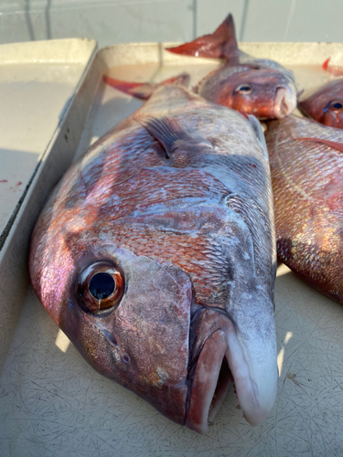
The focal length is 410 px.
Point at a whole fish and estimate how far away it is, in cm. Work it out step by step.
Pixel: (169, 258)
Opposite edges: (153, 93), (191, 428)
Size in pixels = √((191 − 153)² + (428 − 93)²) = 337 px
True size ≈ 22.5 cm
Depth = focal length × true size ÷ size in pixels = 410 × 22.5 ÷ 337 = 27.4 cm
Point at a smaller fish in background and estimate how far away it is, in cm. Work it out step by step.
Pixel: (242, 76)
Opposite edges: (191, 41), (292, 111)
Size in pixels = √((292 − 191)² + (111 − 41)²) = 123 px
True size ≈ 17.3 cm
Depth = focal length × true size ÷ size in pixels = 410 × 17.3 ÷ 123 = 57.7 cm
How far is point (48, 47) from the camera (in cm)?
72.2
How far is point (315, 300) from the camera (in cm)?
37.4
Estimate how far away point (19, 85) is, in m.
0.672
